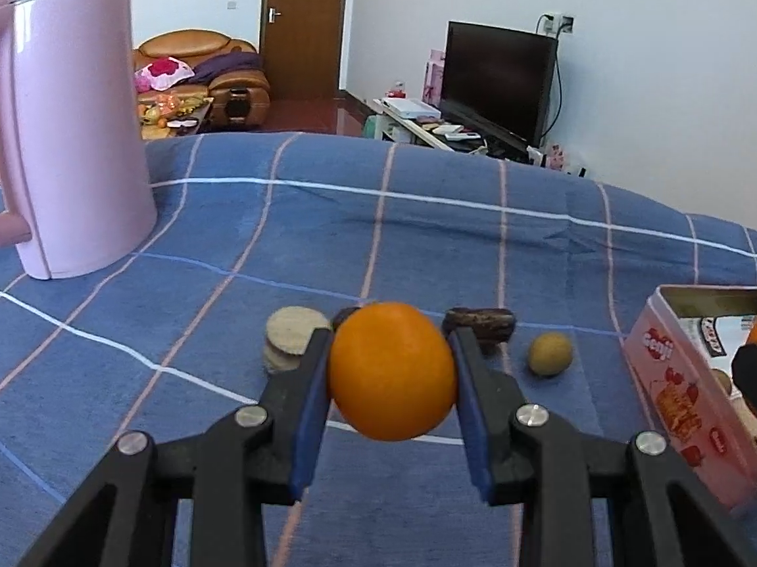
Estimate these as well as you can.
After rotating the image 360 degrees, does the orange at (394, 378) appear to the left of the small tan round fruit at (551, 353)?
yes
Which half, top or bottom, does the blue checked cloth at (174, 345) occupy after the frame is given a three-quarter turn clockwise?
bottom
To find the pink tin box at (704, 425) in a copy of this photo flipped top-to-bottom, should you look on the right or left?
right
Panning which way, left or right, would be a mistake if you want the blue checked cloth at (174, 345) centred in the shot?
right
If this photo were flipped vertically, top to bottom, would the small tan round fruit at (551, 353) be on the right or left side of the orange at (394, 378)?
right
